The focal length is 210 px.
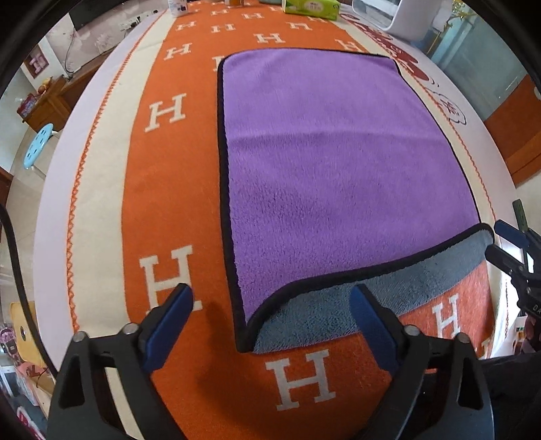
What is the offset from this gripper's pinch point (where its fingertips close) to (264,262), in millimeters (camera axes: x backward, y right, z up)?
(-4, -3, 14)

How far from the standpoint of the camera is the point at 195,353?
11.9 cm

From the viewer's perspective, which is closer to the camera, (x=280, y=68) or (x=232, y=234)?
(x=232, y=234)

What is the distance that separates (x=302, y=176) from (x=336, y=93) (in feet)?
0.406

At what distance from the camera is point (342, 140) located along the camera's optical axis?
0.167 meters

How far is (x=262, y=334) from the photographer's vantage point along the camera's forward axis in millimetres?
109

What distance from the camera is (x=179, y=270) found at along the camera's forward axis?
0.135 metres

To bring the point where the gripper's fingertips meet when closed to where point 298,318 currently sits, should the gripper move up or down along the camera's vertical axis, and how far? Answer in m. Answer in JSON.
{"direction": "down", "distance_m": 0.018}

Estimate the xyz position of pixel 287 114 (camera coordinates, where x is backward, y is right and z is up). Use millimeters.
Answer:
(-172, 17, 107)

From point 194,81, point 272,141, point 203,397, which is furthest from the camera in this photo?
point 194,81

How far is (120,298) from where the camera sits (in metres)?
0.125

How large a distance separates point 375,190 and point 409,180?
48mm

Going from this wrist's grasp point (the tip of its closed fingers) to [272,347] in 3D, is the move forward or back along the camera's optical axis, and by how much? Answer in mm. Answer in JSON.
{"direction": "back", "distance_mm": 19}

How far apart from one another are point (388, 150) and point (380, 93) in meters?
0.105

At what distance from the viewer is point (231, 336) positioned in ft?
0.408

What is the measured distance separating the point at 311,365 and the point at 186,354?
0.287 feet

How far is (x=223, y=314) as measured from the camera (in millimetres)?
128

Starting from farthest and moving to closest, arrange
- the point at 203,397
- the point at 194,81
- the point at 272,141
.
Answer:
the point at 194,81 > the point at 272,141 > the point at 203,397

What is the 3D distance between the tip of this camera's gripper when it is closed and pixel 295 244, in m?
0.032

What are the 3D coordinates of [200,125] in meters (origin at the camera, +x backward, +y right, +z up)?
(-0.169, -0.064, 0.097)

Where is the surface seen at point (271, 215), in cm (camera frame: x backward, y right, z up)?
(-14.4, 0.2, 0.9)

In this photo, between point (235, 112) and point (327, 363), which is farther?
point (235, 112)

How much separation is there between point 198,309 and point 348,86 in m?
0.273

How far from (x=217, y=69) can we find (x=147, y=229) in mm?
203

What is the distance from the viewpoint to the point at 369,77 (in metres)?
0.205

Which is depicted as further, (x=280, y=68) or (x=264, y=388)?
(x=280, y=68)

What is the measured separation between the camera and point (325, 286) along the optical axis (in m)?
0.120
